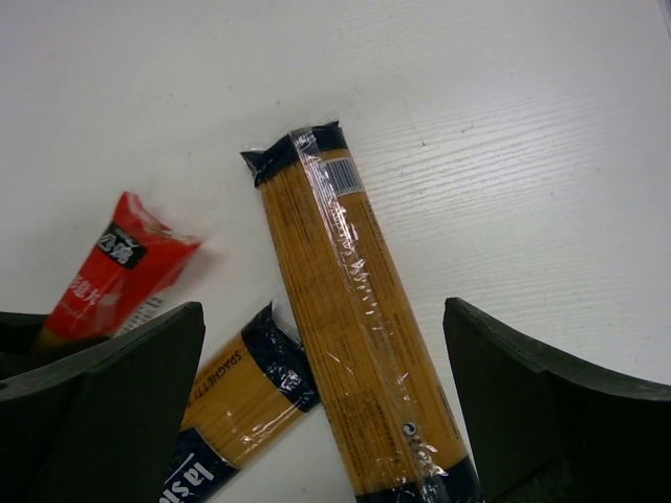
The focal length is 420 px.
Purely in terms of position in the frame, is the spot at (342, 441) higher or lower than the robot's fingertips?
lower
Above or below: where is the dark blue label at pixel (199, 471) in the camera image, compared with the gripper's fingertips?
below
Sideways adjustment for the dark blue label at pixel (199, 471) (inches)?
left 3.6
